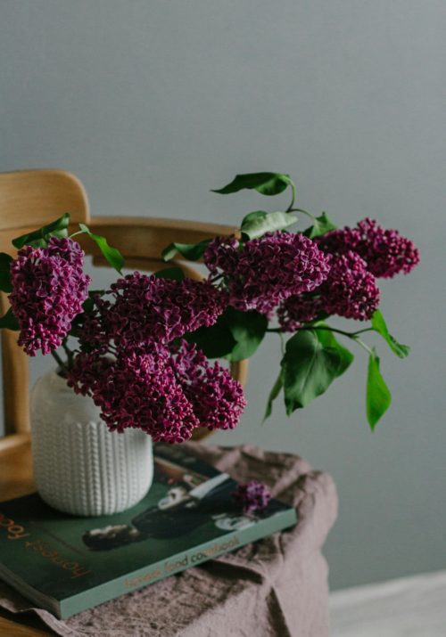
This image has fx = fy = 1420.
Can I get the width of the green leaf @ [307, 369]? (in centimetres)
~5.6 centimetres.
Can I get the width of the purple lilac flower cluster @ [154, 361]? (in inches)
~5.9 inches.
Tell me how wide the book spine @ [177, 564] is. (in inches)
~0.7 inches.
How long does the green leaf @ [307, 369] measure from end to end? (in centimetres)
~8.5 centimetres.
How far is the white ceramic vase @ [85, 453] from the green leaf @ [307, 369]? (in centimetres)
~24.1 centimetres.
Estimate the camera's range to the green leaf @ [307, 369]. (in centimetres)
~141.0 centimetres.
